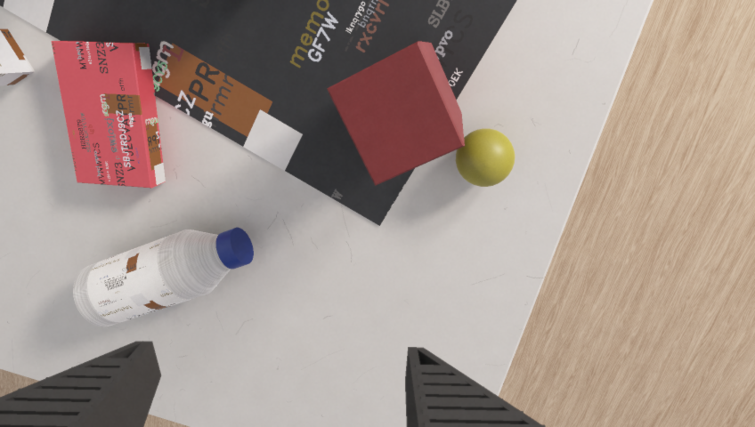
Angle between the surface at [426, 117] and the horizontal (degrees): 0
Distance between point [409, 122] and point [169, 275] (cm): 23.5
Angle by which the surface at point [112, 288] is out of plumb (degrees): 73
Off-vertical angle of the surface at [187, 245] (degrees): 32
